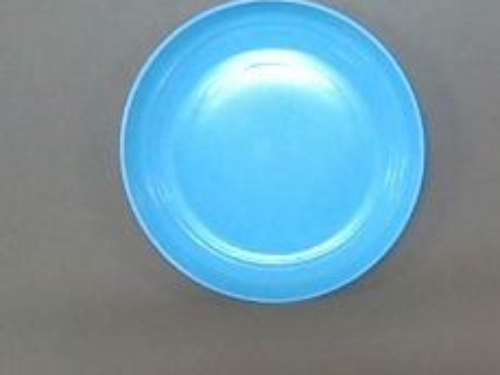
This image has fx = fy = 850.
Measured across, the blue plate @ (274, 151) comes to 0.20 m.
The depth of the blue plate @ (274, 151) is 0.57 m.
